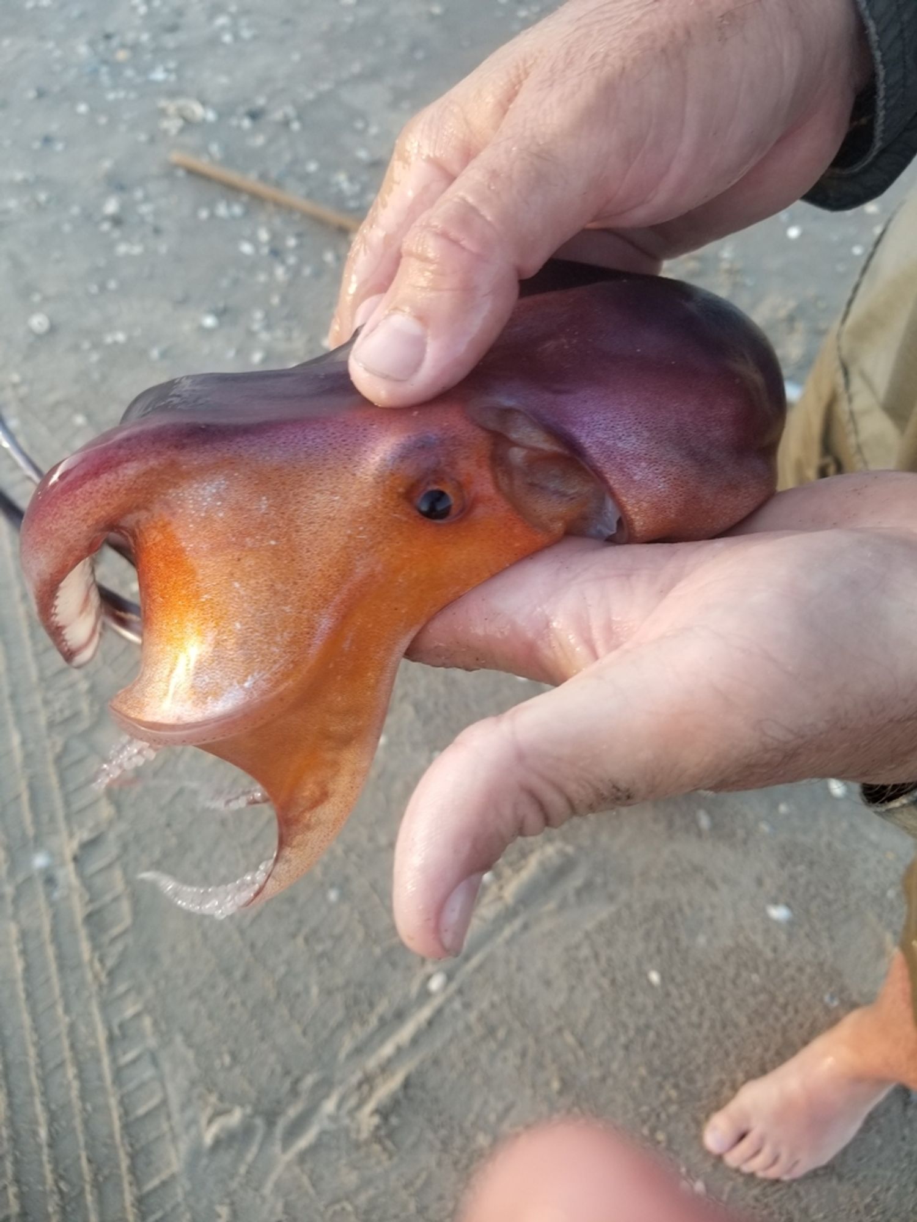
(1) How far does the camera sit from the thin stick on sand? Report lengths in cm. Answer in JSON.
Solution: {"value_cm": 156}
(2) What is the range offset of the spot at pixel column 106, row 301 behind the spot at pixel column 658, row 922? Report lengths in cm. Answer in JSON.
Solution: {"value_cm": 39}
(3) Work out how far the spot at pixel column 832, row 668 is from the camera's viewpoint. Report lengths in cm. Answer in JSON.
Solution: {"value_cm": 66}
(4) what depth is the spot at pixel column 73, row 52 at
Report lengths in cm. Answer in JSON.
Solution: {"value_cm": 174}
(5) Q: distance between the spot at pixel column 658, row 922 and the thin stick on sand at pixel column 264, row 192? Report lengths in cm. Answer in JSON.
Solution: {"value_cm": 84}
